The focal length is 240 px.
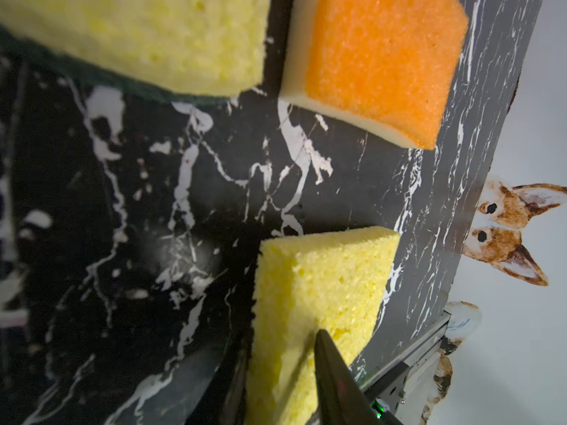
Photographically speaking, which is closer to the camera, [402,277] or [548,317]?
[402,277]

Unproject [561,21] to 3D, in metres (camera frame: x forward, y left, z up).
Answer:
(0.360, -0.430, 0.276)

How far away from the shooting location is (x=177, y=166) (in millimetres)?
74

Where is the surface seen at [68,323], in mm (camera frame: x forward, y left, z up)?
(67, 60, -29)

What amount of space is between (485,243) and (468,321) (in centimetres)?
13.3

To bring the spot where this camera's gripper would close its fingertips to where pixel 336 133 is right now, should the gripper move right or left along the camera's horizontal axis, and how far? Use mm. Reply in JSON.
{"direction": "right", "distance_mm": 26}

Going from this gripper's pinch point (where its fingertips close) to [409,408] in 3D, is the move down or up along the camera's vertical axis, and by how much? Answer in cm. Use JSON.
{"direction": "down", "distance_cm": 23.6}

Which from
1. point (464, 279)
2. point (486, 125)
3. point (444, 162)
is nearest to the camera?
point (444, 162)

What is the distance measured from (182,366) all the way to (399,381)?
0.29 meters

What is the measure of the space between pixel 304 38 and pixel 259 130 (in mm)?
32

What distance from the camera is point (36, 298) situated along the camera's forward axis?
0.06 m

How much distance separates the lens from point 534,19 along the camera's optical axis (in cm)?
30.8

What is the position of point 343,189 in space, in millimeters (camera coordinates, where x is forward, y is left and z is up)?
(132, -33, 12)

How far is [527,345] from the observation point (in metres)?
0.37

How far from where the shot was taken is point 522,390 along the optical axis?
1.208 feet

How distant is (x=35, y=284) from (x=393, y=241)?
0.15 m

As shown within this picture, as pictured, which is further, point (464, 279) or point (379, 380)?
point (464, 279)

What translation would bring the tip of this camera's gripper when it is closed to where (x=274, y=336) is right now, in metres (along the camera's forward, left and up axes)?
(-0.016, 0.003, 0.010)

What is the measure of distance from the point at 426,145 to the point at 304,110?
0.287 ft

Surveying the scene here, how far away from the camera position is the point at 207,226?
86mm

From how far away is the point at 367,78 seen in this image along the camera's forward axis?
0.09 metres

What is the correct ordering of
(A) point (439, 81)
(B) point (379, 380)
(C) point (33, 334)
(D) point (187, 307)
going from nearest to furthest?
1. (C) point (33, 334)
2. (D) point (187, 307)
3. (A) point (439, 81)
4. (B) point (379, 380)

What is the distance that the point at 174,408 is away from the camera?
97 millimetres

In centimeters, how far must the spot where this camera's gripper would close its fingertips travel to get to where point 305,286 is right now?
3.1

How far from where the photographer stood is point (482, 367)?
15.86 inches

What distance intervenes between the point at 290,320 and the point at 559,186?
0.50 m

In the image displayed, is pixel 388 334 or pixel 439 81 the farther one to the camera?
pixel 388 334
